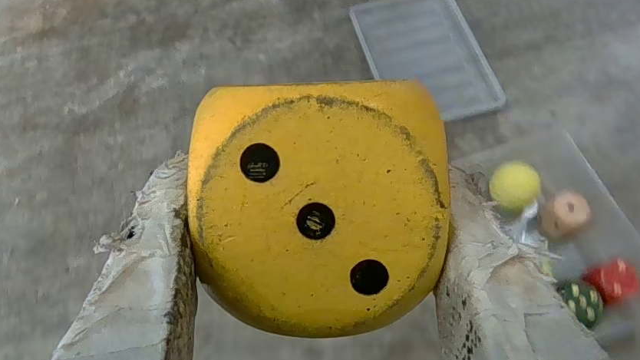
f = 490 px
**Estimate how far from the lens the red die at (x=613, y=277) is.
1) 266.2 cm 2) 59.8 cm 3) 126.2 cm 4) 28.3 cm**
2) 59.8 cm

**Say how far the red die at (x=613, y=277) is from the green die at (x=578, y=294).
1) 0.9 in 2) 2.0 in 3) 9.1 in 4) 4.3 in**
2) 2.0 in

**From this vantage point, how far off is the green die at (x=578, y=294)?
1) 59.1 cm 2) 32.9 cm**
1) 59.1 cm

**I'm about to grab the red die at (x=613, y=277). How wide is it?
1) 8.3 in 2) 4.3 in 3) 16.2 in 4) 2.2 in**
4) 2.2 in

